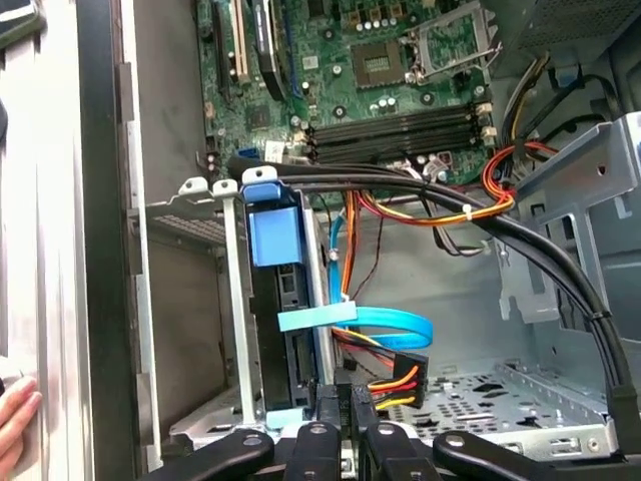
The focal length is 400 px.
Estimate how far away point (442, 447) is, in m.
0.104
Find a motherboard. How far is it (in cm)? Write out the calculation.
Location: (312, 80)
Endpoints: (203, 92), (489, 92)
Size in pixels = 489 − 203 = 286 px
Real size ≈ 25.0 cm
Distance = focal length × real size ÷ size in pixels = 400 × 25.0 ÷ 286 = 35.0 cm
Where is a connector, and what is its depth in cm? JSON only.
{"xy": [406, 361], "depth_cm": 19.0}
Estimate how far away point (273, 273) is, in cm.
19.2
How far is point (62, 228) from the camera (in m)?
0.375
